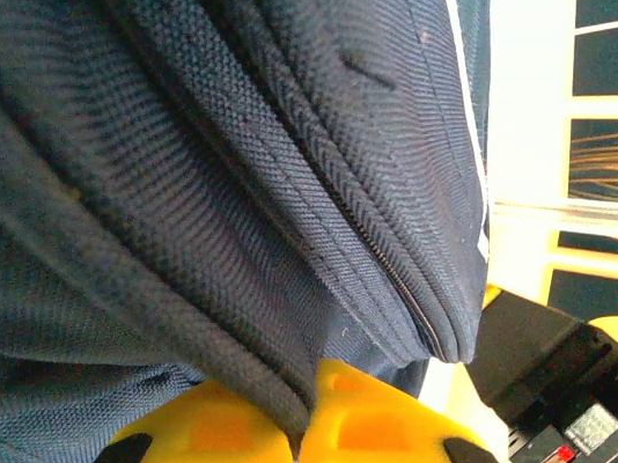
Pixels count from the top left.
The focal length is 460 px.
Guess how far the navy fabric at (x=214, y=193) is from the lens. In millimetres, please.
Around 66 millimetres
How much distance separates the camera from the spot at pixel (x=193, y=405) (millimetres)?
Around 71 millimetres
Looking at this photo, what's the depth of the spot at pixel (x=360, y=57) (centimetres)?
Around 7 centimetres
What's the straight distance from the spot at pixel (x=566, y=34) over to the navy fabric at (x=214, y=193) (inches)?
Around 24 inches
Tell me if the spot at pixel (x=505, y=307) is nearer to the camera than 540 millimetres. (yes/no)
Yes
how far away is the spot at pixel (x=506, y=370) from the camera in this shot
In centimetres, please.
Around 23 centimetres
